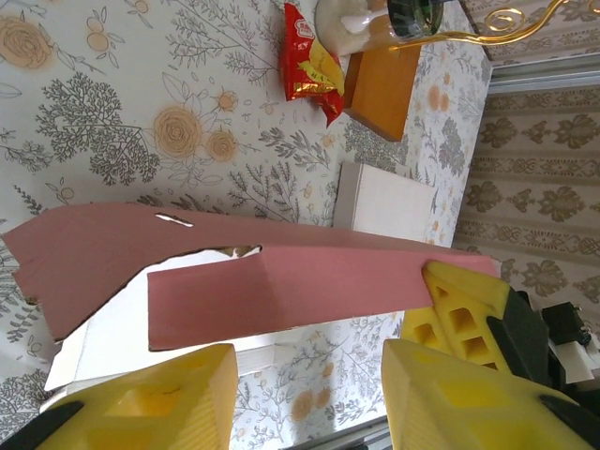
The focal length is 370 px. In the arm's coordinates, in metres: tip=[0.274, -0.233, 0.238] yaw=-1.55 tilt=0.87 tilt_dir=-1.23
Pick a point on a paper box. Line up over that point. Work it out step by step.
Paper box: pixel (311, 276)
Going straight down, the gripper lands at: (273, 341)
Gap right in the picture ≈ 0.020 m
Gap up in the picture ≈ 0.013 m
Picture right, in the arm's axes = (cos(yaw), sin(yaw)) = (cos(-1.55), sin(-1.55)) = (0.021, -1.000)
Picture up, in the arm's axes = (-sin(yaw), cos(yaw)) = (1.000, 0.021)
Move = gap right * picture right + gap up * picture up = 0.020 * (0.021, -1.000) + 0.013 * (1.000, 0.021) = (0.013, -0.020) m
Target = tip + move = (0.274, -0.233) + (0.013, -0.020) = (0.287, -0.253) m
Distance to move = sqrt(0.013^2 + (-0.020)^2) = 0.024 m
Lined up before the move (within 0.02 m)? 0.024 >= 0.02, so no
